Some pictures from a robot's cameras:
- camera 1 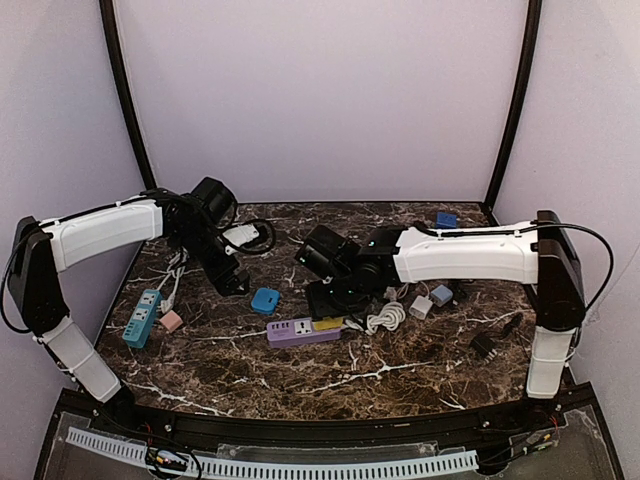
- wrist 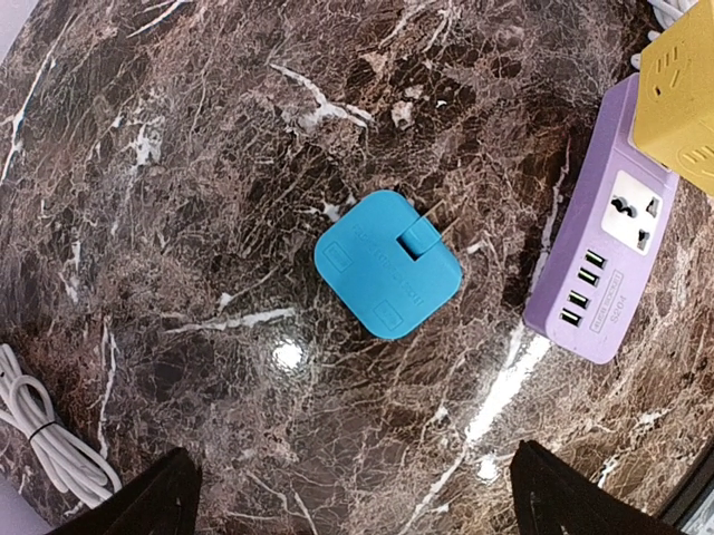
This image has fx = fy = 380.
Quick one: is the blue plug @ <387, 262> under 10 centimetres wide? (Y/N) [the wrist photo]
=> Y
